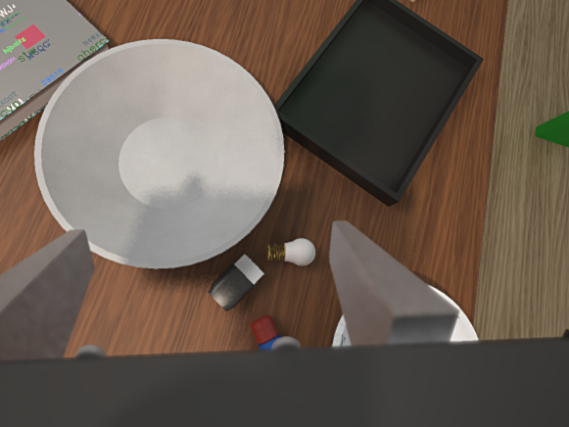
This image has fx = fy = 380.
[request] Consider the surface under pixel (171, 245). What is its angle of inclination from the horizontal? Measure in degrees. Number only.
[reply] 40
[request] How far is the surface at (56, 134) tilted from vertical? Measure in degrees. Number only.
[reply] 48
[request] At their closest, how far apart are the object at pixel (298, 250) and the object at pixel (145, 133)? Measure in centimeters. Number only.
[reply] 3.0
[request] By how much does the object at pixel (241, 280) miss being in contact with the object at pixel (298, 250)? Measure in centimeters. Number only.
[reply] 0.9
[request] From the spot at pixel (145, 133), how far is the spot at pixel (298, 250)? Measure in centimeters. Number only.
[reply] 13.8
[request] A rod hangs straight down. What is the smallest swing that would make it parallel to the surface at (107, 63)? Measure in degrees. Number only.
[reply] 47
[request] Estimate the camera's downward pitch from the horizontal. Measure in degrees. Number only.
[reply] 73
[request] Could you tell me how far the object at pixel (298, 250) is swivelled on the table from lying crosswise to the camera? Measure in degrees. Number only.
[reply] 2
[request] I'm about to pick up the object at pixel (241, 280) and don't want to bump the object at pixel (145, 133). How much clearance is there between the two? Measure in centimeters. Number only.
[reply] 2.8
